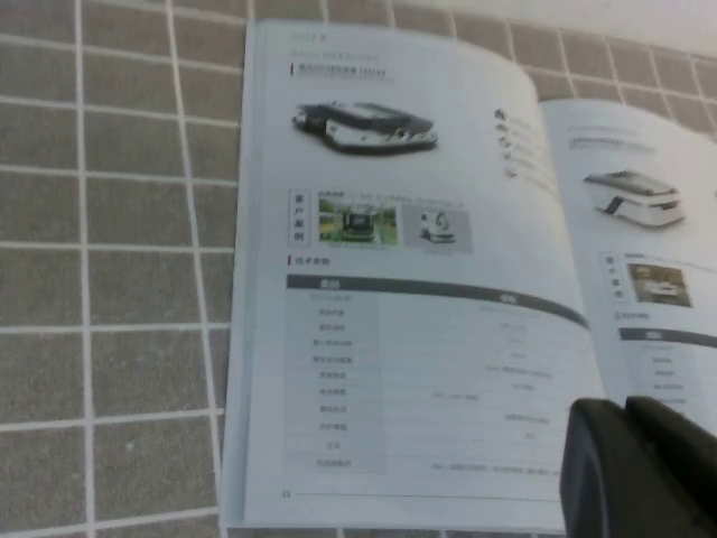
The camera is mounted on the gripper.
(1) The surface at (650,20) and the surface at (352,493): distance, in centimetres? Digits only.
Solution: 47.5
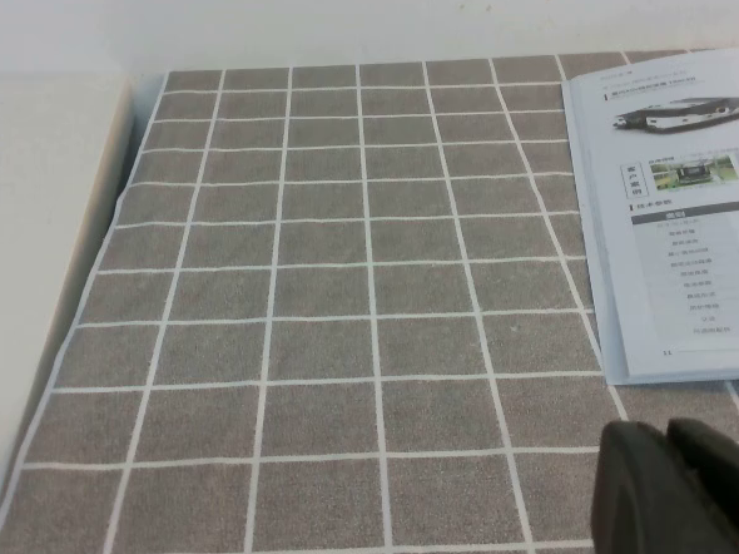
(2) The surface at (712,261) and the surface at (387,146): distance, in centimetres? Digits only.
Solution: 21.2
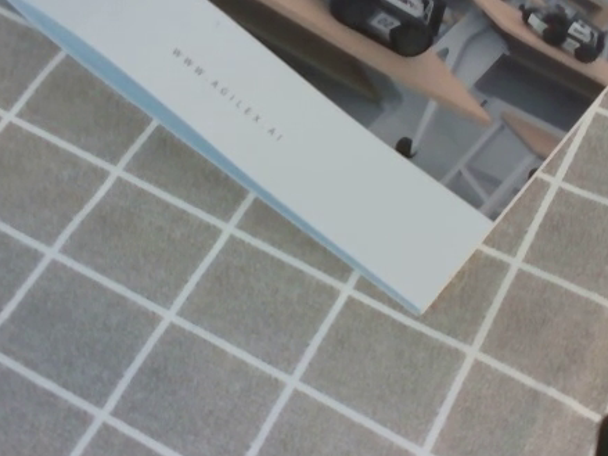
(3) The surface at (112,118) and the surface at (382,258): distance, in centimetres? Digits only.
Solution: 11.5
